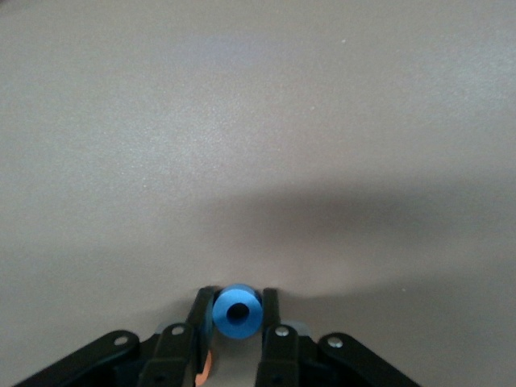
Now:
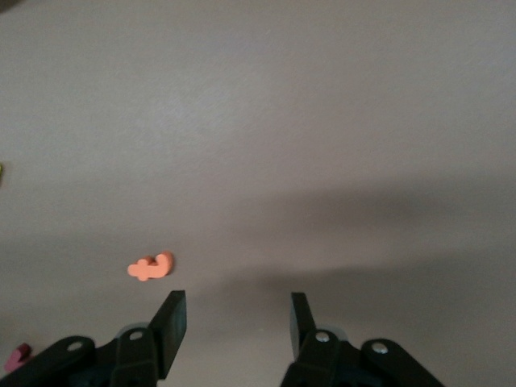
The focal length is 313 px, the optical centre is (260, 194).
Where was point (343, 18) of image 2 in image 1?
[446, 23]
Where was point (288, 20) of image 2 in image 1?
[370, 27]
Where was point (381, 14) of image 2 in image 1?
[500, 15]
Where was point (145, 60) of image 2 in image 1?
[171, 83]
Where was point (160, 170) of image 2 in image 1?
[193, 234]
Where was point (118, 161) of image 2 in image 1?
[133, 222]
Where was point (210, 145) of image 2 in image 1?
[265, 198]
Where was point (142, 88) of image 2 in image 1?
[167, 121]
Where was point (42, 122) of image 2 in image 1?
[24, 170]
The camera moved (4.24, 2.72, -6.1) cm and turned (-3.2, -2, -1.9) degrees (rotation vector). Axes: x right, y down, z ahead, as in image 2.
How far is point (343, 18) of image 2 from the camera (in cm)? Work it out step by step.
Match in image 1: (446, 23)
Lens distortion: small
Corrected for the turn = (446, 23) rotated by (3.2, 2, 1.9) degrees = (474, 2)
Disparity in x = 474 - 343 = 131 px
Pixels from centre = 474 - 260 = 214 px
Depth = (focal length × move right - pixels from centre × move ahead) / disparity = (313 × 4.24 - 214 × (-6.1)) / 131 = (1327.12 - (-1305.4)) / 131 = 2632.52 / 131 = 20.1 cm
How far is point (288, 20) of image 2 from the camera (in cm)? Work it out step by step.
Match in image 1: (370, 27)
Lens distortion: small
Corrected for the turn = (370, 27) rotated by (3.2, 2, 1.9) degrees = (392, 5)
Disparity in x = 392 - 288 = 104 px
Pixels from centre = 392 - 260 = 132 px
Depth = (focal length × move right - pixels from centre × move ahead) / disparity = (313 × 4.24 - 132 × (-6.1)) / 104 = (1327.12 - (-805.2)) / 104 = 2132.32 / 104 = 20.5 cm
